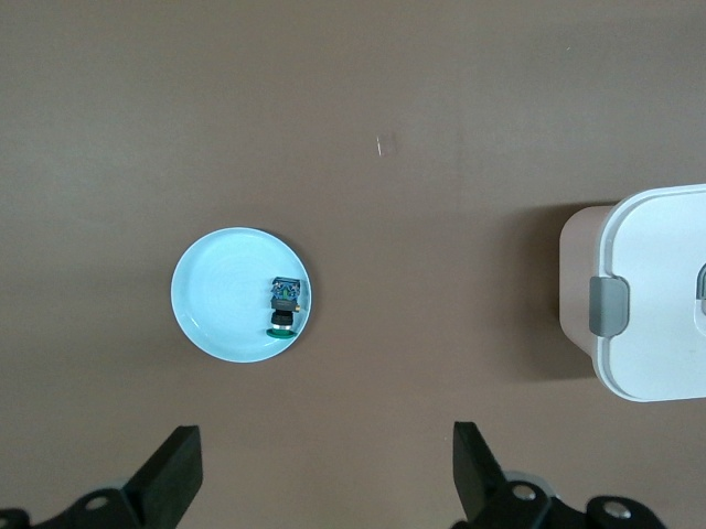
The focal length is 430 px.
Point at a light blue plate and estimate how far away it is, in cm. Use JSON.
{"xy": [224, 274], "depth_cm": 57.7}
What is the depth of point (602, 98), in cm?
56.0
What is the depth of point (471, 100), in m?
0.553
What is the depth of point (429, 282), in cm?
59.3
